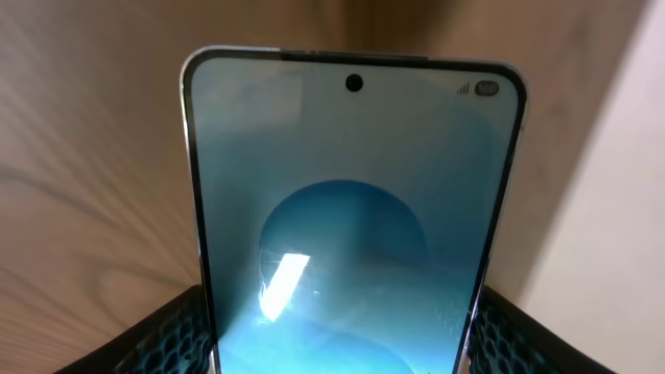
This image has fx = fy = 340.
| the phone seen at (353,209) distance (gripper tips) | 1.3 in. |
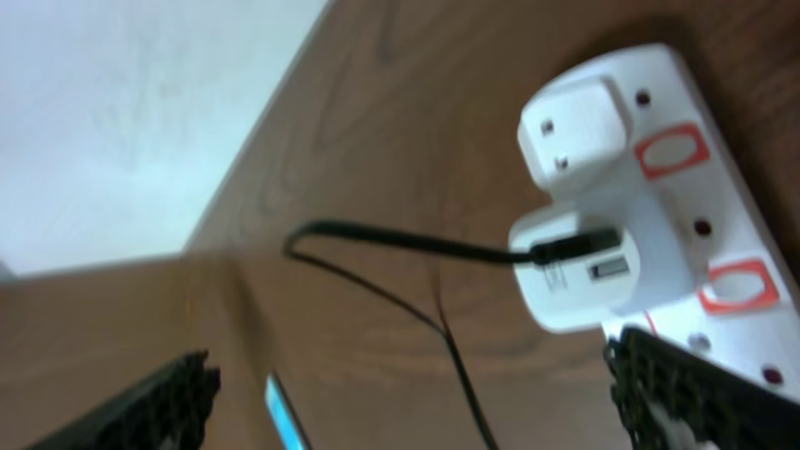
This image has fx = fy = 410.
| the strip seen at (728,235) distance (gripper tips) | 5.3 in. |
